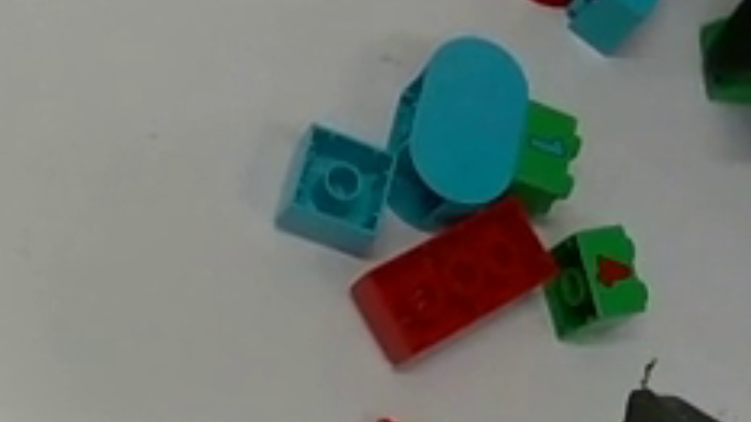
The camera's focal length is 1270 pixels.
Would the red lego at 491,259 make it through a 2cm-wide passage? no
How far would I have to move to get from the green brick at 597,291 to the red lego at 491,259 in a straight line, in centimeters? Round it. Measured in 3D, the distance from the green brick at 597,291 to the red lego at 491,259 is 4cm.
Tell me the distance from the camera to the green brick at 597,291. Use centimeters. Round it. From the lens, the green brick at 597,291 is about 42cm away.
